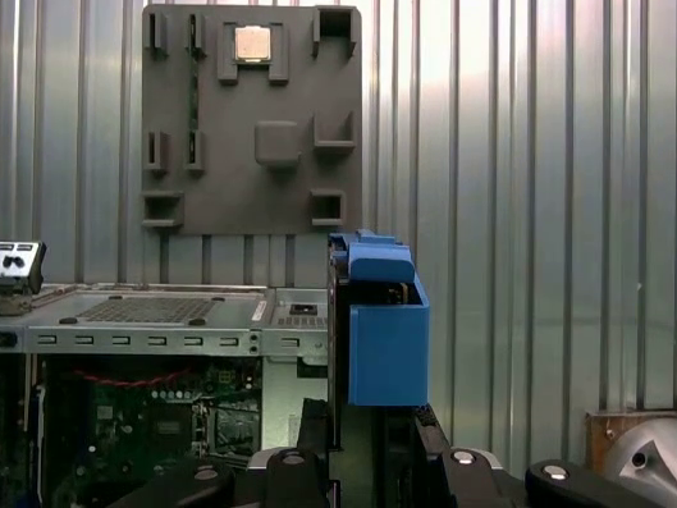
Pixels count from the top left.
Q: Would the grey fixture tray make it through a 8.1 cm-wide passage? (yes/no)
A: no
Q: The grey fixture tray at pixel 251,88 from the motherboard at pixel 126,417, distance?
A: 32.4 cm
